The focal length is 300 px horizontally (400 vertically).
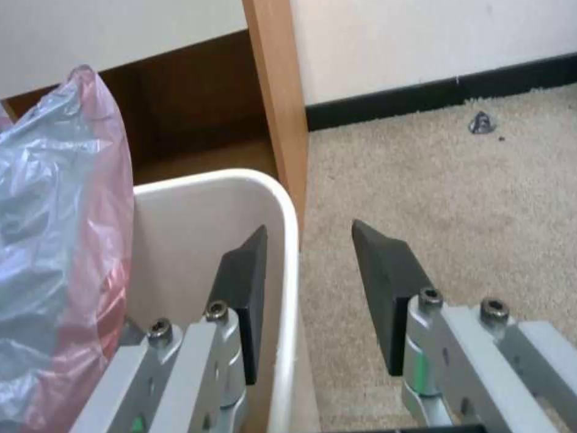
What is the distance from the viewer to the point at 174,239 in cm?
21.0

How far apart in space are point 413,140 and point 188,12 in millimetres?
523

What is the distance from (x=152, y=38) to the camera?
372 millimetres

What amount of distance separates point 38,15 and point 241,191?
0.38m

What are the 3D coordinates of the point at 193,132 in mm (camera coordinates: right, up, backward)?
(-241, 162, -756)

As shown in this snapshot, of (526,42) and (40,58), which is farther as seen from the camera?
(526,42)

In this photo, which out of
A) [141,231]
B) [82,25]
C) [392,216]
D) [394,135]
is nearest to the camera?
[141,231]

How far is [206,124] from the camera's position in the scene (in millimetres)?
765

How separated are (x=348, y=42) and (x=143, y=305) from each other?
619 mm

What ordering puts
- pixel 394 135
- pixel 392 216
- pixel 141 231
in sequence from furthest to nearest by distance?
pixel 394 135 > pixel 392 216 > pixel 141 231

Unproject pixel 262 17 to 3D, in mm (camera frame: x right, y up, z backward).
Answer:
(-34, 195, -386)

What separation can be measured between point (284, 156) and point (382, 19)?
38.6 cm

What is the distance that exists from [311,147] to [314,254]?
285 millimetres

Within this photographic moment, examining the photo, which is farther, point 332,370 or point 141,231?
point 332,370

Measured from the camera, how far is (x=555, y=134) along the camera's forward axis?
596 mm

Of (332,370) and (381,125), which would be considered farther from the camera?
(381,125)

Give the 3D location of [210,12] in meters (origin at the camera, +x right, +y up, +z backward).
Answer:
(-0.094, 0.184, -0.355)

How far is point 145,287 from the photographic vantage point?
0.22 metres

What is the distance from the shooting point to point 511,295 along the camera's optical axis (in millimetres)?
407

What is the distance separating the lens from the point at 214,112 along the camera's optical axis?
2.463 ft

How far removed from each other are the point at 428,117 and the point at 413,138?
0.08 meters

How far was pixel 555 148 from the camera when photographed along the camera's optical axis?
1.872 ft

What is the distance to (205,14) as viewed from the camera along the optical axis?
0.36 metres
